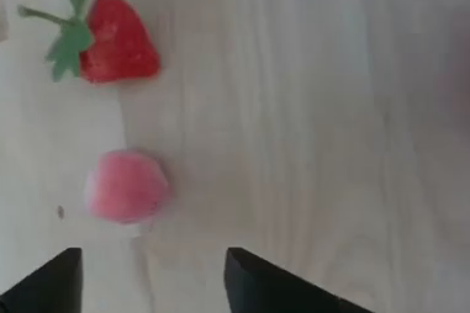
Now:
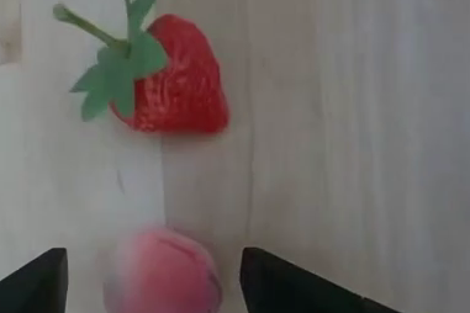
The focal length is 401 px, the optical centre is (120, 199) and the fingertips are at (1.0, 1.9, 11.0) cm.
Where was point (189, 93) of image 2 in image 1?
[120, 53]
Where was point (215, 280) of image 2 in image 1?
[161, 183]
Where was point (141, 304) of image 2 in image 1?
[111, 204]
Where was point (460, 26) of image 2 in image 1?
out of view
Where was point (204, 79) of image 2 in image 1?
[131, 40]
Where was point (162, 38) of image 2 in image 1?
[97, 15]
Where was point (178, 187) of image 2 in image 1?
[133, 119]
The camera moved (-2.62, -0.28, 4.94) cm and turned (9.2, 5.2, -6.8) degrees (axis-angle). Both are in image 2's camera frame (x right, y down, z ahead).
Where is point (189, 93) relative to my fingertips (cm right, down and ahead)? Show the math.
In image 1: (120, 53)
Lens distortion: small
Without the rotation = (120, 53) rotated by (-9.2, -5.2, 6.8) degrees = (97, 121)
Parallax in x = 97 − 189 = -92 px
Pixels from centre = 97 − 120 = -23 px
Depth = (focal length × move right − pixels from centre × move ahead) ÷ parallax = (401 × (-2.62) − (-23) × 4.94) ÷ (-92) = (-1050.62 − (-113.62)) ÷ (-92) = -937 ÷ (-92) = 10.2 cm
Right of the camera = (x − centre x) × depth ÷ focal length = (189 − 120) × 10.2 ÷ 401 = 1.8 cm
Down from the camera = (y − centre y) × depth ÷ focal length = (93 − 199) × 10.2 ÷ 401 = -2.7 cm
From the fingertips = (right, down, depth) − fingertips = (1.8, -2.7, 10.2) − (1.0, 1.9, 11.0) = (0.8, -4.6, -0.8) cm
If I closed now, would that point be between the fingertips? no
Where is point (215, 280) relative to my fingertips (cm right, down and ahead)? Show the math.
In image 1: (161, 183)
Lens distortion: small
Without the rotation = (161, 183) rotated by (-9.2, -5.2, 6.8) degrees = (122, 250)
Parallax in x = 122 − 215 = -93 px
Pixels from centre = 122 − 120 = 2 px
Depth = (focal length × move right − pixels from centre × move ahead) ÷ parallax = (401 × (-2.62) − 2 × 4.94) ÷ (-93) = (-1050.62 − 9.88) ÷ (-93) = -1060.5 ÷ (-93) = 11.4 cm
Right of the camera = (x − centre x) × depth ÷ focal length = (215 − 120) × 11.4 ÷ 401 = 2.7 cm
Down from the camera = (y − centre y) × depth ÷ focal length = (280 − 199) × 11.4 ÷ 401 = 2.3 cm
From the fingertips = (right, down, depth) − fingertips = (2.7, 2.3, 11.4) − (1.0, 1.9, 11.0) = (1.7, 0.4, 0.4) cm
If I closed now, would that point be between the fingertips? yes
